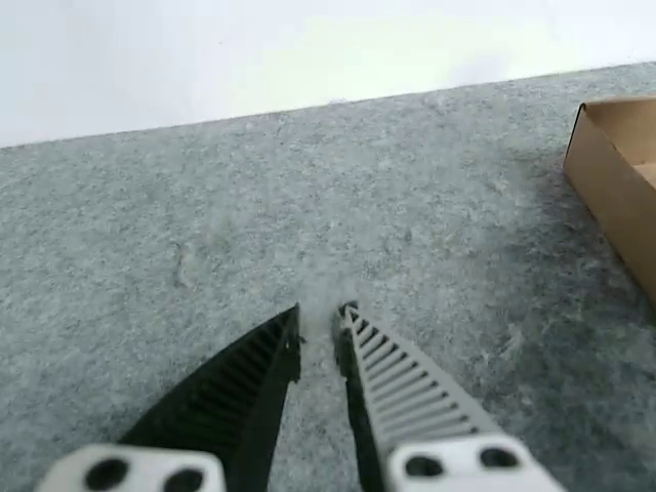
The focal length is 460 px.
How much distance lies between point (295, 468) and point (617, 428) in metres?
0.13

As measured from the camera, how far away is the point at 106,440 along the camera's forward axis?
0.21m

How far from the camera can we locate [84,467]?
0.07 metres

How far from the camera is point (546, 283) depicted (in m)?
0.25

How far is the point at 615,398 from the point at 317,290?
0.15 meters

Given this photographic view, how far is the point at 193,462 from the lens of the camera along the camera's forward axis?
72 millimetres

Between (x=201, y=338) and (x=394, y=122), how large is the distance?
0.25m

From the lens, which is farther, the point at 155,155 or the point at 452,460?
the point at 155,155

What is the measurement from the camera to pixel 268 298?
26.5 centimetres

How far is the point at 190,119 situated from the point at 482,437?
0.42 meters

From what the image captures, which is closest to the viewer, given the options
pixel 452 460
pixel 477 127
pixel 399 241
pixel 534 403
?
pixel 452 460

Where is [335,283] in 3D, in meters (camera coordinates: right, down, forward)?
(0.005, 0.022, 0.269)

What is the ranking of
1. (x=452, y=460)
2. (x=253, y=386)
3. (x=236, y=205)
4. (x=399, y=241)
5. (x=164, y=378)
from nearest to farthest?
(x=452, y=460) < (x=253, y=386) < (x=164, y=378) < (x=399, y=241) < (x=236, y=205)

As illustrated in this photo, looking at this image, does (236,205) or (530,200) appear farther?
(236,205)

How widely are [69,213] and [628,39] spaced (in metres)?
0.51

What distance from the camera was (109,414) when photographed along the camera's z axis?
0.726ft

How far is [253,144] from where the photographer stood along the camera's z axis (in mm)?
399

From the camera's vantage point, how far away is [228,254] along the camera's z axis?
297mm

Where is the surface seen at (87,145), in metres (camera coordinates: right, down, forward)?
(-0.221, -0.094, 0.428)

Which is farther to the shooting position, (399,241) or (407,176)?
(407,176)

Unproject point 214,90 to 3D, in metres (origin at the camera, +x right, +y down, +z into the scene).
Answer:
(-0.104, -0.143, 0.426)

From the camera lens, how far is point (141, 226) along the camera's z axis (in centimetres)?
33.0

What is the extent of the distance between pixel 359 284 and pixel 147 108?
0.29m
